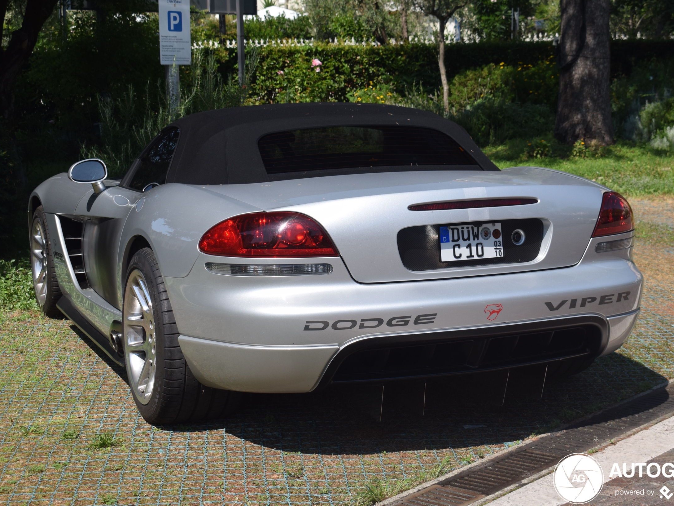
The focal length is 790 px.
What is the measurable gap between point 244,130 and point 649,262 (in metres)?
4.94

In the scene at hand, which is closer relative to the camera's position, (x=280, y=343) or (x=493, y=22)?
(x=280, y=343)

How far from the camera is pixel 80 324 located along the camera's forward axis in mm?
4713

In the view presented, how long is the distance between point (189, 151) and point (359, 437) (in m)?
1.63

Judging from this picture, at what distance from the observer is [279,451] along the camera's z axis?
11.3ft

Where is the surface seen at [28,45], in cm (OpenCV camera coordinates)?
(-414, -278, 1068)

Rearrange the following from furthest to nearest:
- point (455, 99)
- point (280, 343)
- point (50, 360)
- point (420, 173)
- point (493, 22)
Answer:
1. point (493, 22)
2. point (455, 99)
3. point (50, 360)
4. point (420, 173)
5. point (280, 343)

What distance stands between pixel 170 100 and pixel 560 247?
312 inches

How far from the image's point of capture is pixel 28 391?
13.8ft

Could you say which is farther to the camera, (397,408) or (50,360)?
(50,360)

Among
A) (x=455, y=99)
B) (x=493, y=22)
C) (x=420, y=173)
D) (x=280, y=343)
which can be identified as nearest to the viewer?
(x=280, y=343)

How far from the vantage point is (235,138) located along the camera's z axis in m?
3.83

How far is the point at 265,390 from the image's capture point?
320 centimetres

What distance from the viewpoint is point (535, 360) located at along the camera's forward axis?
343 centimetres

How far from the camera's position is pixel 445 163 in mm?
4131

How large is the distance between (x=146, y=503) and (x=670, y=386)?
2.75 metres

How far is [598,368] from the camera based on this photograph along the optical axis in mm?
4518

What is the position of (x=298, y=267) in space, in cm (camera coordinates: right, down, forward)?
(-15, 6, 305)

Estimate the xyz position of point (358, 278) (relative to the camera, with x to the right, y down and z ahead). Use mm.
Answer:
(85, 101, 3095)

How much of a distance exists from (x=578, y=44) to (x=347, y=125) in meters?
12.1

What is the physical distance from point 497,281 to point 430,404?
0.97m

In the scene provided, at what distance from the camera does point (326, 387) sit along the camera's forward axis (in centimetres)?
317
